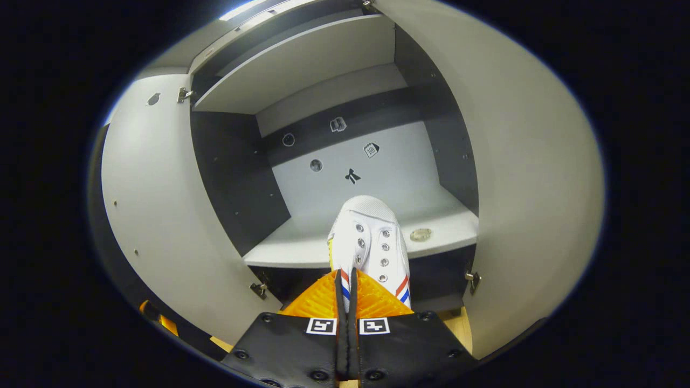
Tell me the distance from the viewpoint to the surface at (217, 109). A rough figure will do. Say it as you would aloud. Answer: Thirty centimetres.
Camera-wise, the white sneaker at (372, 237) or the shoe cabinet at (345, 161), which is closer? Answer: The white sneaker.
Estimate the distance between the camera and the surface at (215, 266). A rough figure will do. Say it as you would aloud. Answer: Twenty-five centimetres.
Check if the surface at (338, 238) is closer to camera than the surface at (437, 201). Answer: Yes.
